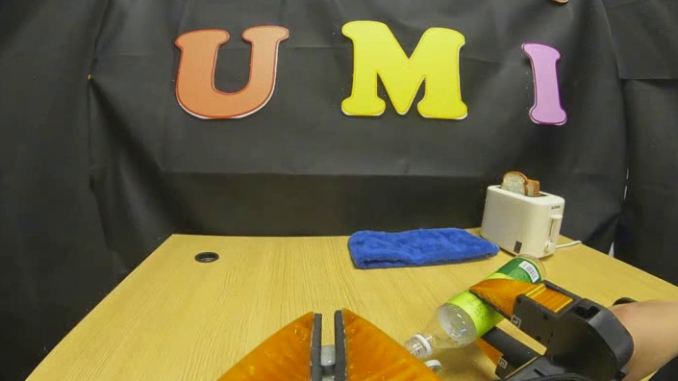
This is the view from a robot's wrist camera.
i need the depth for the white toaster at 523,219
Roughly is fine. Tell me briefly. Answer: From the lens, the white toaster at 523,219 is about 57 centimeters away.
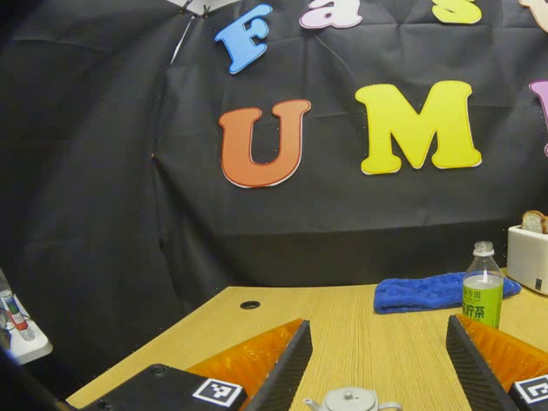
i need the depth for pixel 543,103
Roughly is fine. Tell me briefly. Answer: From the lens, pixel 543,103 is about 46 centimeters away.
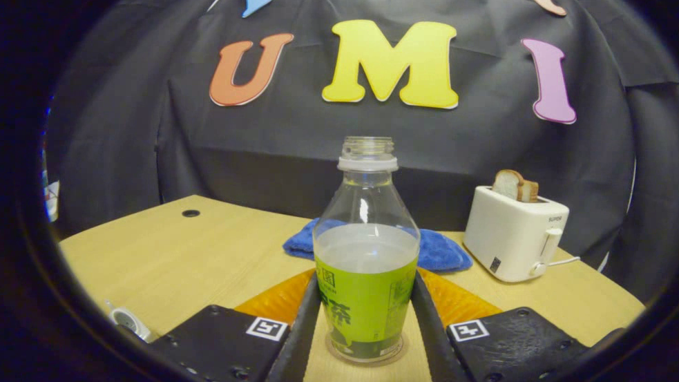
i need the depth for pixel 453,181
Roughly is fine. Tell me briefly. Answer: From the lens, pixel 453,181 is about 48 centimeters away.
